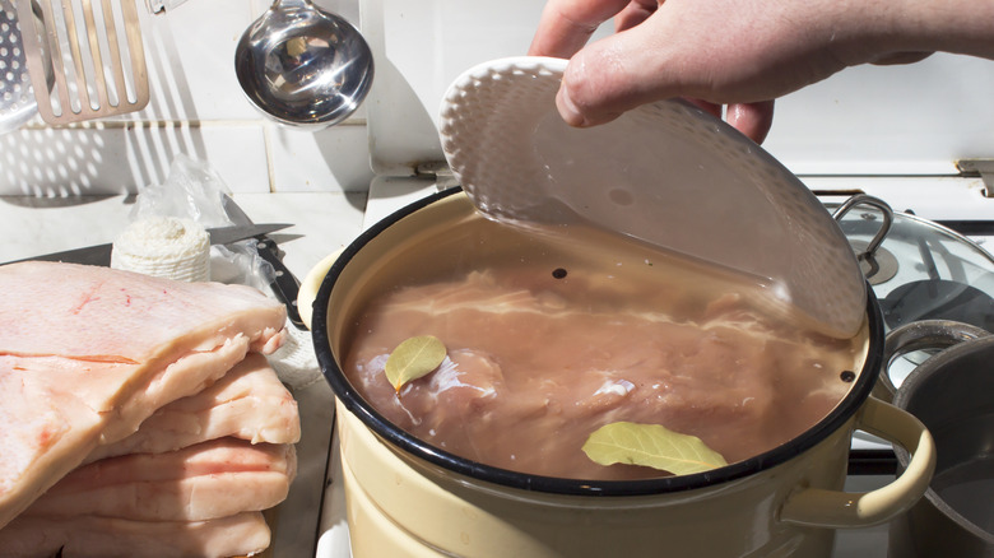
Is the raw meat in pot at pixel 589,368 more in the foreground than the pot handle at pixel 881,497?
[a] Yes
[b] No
b
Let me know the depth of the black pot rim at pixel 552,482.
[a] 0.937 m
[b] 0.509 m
b
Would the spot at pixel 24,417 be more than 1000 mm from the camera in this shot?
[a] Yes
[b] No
b
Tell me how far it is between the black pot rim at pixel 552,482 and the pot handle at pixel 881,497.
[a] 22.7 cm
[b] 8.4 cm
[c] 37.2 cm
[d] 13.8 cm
d
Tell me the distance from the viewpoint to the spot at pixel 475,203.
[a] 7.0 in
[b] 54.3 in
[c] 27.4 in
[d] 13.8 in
c
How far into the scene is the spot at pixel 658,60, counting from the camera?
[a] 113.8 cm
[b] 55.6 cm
b
